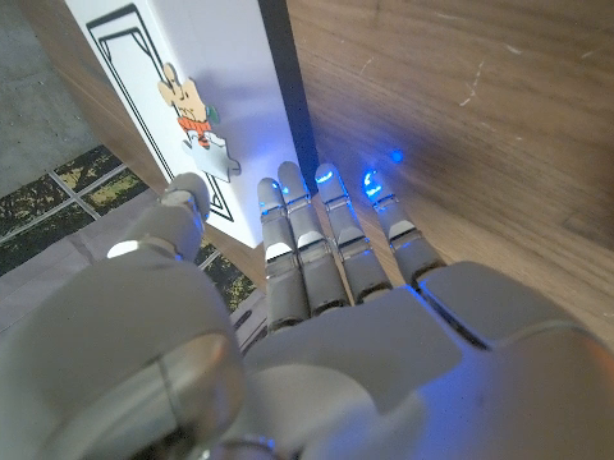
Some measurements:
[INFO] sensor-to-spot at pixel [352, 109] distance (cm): 18.5
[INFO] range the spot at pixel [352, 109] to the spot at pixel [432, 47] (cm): 5.9
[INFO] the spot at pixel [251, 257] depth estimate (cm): 48.9
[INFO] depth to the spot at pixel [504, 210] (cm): 15.2
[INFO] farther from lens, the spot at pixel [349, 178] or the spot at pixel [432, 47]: spot at pixel [349, 178]
